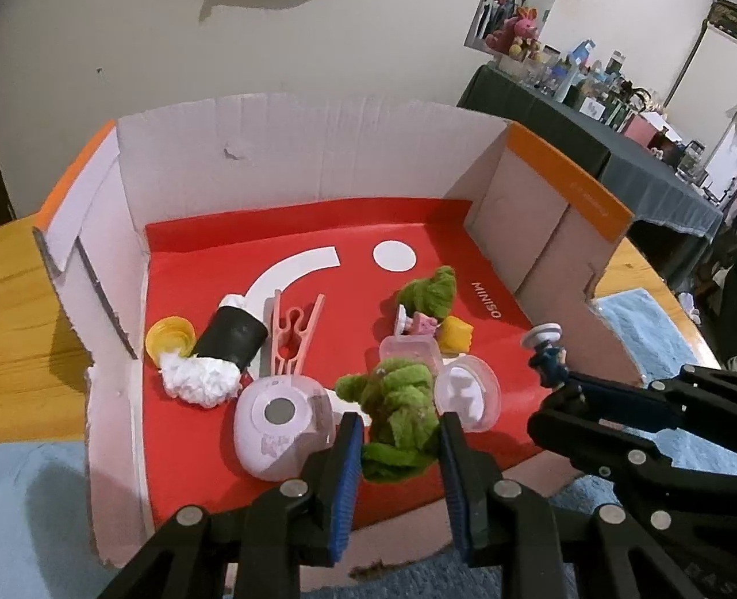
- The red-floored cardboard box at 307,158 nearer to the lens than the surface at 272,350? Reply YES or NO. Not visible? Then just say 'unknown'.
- NO.
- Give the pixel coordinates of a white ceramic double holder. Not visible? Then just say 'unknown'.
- unknown
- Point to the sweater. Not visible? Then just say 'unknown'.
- unknown
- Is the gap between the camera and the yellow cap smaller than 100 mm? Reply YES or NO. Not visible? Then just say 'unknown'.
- NO.
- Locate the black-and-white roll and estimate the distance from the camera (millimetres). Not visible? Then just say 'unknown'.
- 221,354, 164 mm
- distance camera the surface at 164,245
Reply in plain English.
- The camera is 217 mm from the surface at 164,245.
